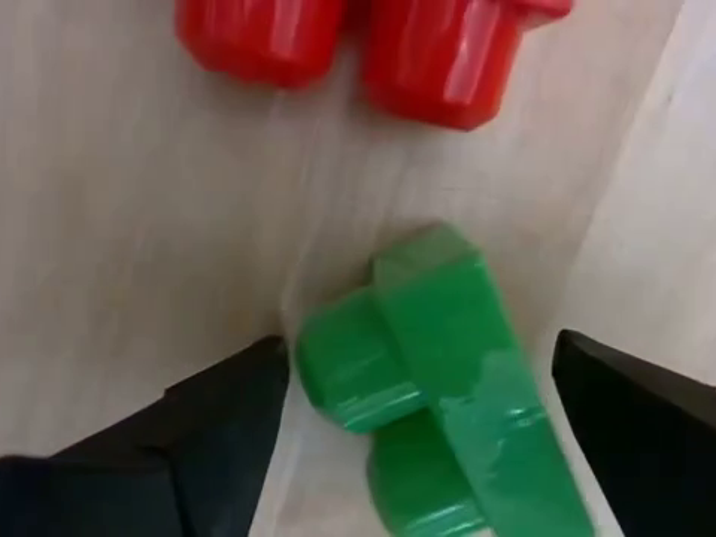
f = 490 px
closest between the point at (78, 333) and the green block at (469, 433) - the green block at (469, 433)
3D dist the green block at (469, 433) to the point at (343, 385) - 2.4 cm
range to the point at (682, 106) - 10.8 cm
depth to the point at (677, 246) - 11.5 cm
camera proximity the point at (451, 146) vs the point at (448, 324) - the point at (448, 324)
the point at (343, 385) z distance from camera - 8.8 cm
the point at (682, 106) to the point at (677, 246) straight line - 3.3 cm
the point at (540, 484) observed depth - 8.5 cm
